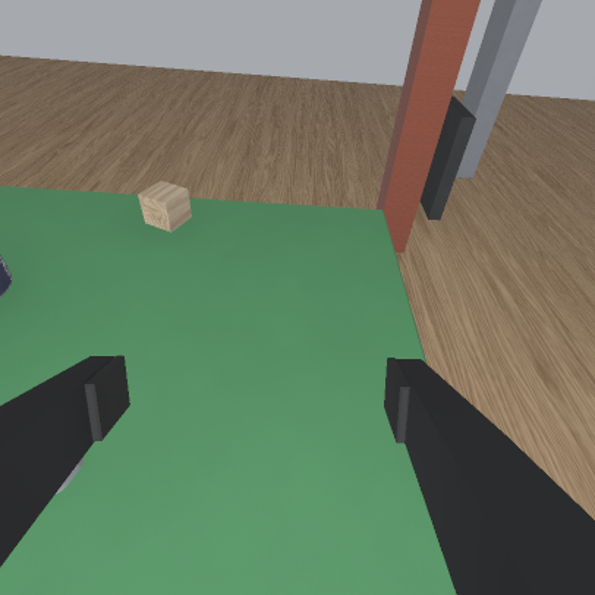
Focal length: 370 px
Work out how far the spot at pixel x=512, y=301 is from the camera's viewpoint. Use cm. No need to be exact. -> 159 centimeters.
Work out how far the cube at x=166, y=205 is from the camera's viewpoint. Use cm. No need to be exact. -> 28 centimeters.
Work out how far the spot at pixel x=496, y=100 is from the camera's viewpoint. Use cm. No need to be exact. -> 208 centimeters.
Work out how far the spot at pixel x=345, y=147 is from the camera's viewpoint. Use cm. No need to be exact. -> 270 centimeters.
